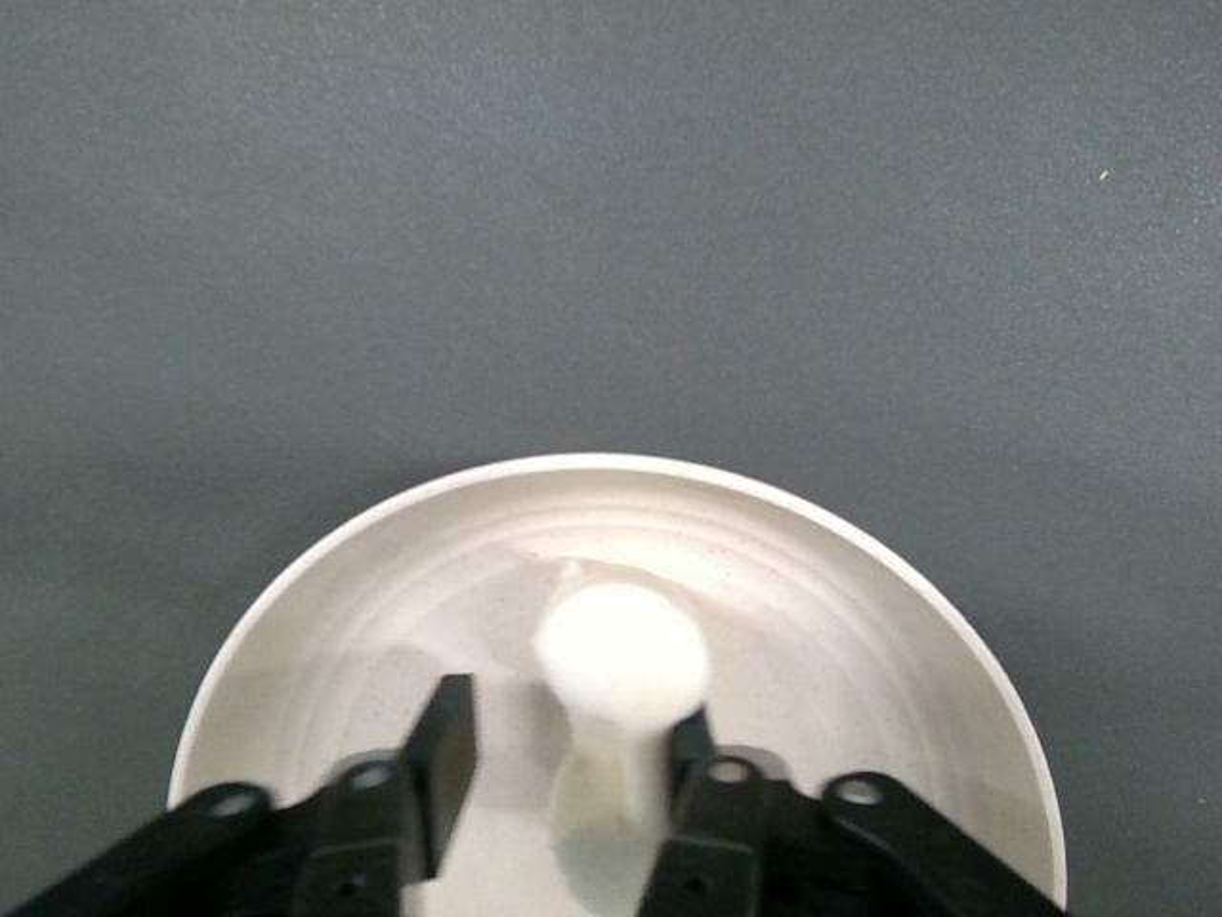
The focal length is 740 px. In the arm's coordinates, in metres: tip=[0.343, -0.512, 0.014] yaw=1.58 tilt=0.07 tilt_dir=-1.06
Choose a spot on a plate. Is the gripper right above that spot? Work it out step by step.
Plate: at (846, 663)
Where the gripper would land: (570, 746)
Offset right in the picture ≈ 0.064 m
Offset up in the picture ≈ 0.014 m
Picture right, in the arm's axes = (cos(yaw), sin(yaw)) = (cos(1.58), sin(1.58)) = (-0.009, 1.000)
Picture up, in the arm's axes = (-sin(yaw), cos(yaw)) = (-1.000, -0.009)
Move = offset right * picture right + offset up * picture up = 0.064 * (-0.009, 1.000) + 0.014 * (-1.000, -0.009) = (-0.015, 0.064) m
Goal = tip + move = (0.343, -0.512) + (-0.015, 0.064) = (0.328, -0.448) m
Distance to move = sqrt((-0.015)^2 + 0.064^2) = 0.066 m
Lined up (within 0.02 m)? 0.066 >= 0.02, so no
